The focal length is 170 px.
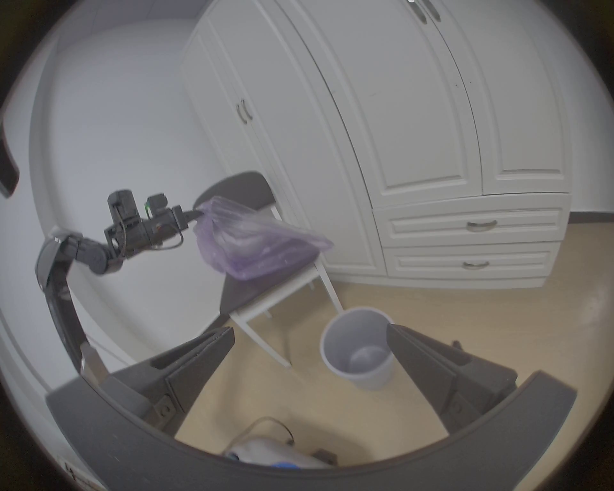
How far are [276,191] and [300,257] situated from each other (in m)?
0.45

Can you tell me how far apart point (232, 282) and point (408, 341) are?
63.3cm

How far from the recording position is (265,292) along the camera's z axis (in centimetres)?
49.5

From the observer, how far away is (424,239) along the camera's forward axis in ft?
1.83

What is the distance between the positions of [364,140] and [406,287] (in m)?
0.70

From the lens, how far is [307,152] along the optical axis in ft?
2.00

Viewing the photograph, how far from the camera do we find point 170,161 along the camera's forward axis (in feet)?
2.55

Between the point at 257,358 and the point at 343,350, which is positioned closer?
the point at 343,350

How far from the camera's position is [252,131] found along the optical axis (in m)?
0.67

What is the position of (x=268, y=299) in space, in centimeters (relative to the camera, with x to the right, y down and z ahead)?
(-12.4, 17.5, 52.3)

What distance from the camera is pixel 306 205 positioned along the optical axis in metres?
0.78

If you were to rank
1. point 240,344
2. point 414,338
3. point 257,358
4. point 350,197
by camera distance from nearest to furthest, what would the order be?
point 414,338 → point 350,197 → point 257,358 → point 240,344

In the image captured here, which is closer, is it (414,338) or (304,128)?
(414,338)

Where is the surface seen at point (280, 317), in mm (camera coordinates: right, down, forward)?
(-154, 435, 953)

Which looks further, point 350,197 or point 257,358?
point 257,358

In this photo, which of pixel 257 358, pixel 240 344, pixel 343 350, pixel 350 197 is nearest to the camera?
pixel 343 350

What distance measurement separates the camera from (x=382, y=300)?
76.1cm

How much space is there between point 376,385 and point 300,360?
14.56 inches

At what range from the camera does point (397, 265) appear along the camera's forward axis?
0.70 meters

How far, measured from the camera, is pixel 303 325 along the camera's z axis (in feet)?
2.74

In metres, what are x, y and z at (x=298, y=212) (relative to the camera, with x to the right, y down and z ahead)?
(-0.042, -0.172, 0.842)

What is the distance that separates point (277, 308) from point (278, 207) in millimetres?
638

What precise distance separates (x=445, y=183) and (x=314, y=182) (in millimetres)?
497
